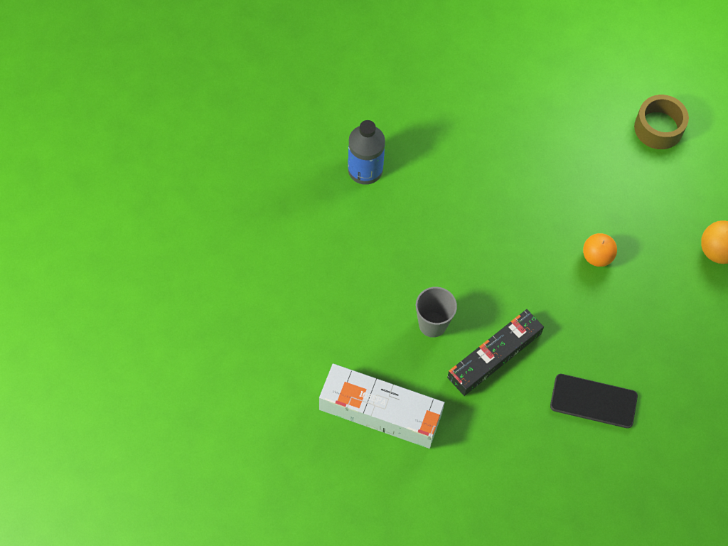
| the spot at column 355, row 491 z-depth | 2.4 meters |
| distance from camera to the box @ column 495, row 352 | 2.5 meters |
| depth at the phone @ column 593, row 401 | 2.5 meters |
